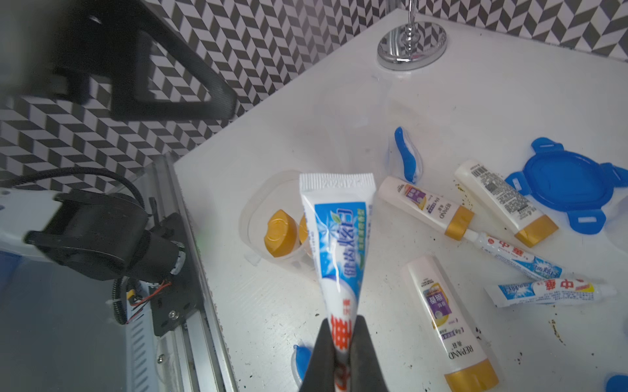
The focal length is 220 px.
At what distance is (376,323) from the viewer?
24.7 cm

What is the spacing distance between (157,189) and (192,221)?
0.489 ft

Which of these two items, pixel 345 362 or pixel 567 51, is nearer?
pixel 345 362

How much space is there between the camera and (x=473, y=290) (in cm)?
24.1

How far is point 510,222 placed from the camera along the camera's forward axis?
0.818 feet

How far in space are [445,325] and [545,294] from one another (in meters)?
0.104

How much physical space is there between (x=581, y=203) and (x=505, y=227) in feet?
0.274

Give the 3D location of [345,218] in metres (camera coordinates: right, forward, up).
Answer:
(0.005, 0.080, -0.005)

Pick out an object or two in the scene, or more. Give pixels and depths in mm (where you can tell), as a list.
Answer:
- tube [339, 244]: 77 mm
- blue lid [571, 183]: 263 mm
- tub [252, 203]

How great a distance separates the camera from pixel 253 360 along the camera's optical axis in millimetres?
257

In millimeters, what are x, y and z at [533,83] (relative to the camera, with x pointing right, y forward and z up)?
(342, 371, 195)

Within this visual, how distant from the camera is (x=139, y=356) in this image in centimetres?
29.2

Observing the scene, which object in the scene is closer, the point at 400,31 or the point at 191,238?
the point at 191,238

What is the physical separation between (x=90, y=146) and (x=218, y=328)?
473 mm

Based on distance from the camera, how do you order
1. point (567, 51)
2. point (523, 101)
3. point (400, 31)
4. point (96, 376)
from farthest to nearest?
point (400, 31)
point (567, 51)
point (523, 101)
point (96, 376)

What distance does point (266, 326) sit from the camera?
0.273 meters

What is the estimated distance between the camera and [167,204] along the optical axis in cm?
43.2

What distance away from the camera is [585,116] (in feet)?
1.036
